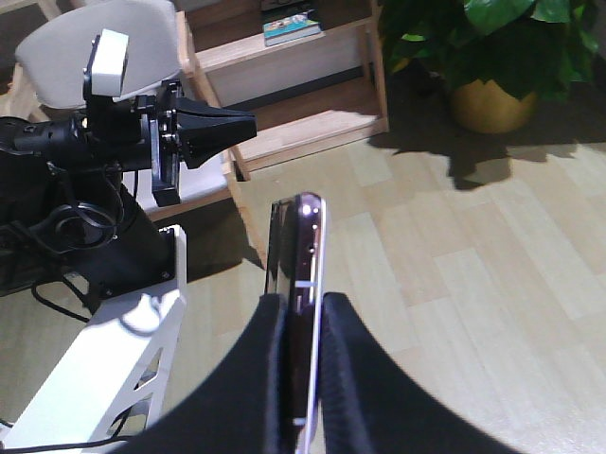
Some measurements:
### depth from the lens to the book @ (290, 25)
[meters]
roughly 1.48 metres

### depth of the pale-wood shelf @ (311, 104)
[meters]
roughly 1.93 metres

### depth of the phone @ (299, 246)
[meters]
roughly 0.12 metres

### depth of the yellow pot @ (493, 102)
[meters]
roughly 1.57 metres

